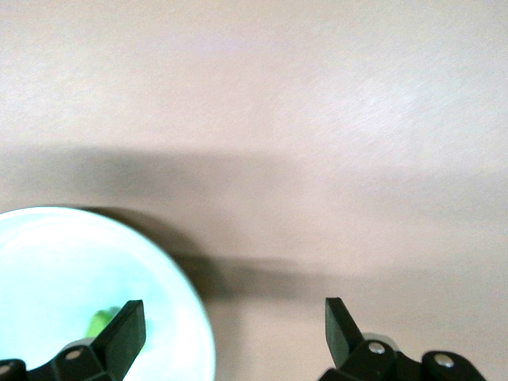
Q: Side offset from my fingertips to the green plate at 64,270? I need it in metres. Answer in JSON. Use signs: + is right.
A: {"right_m": -0.123}
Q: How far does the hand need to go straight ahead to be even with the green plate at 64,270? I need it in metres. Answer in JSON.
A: {"result_m": 0.052}
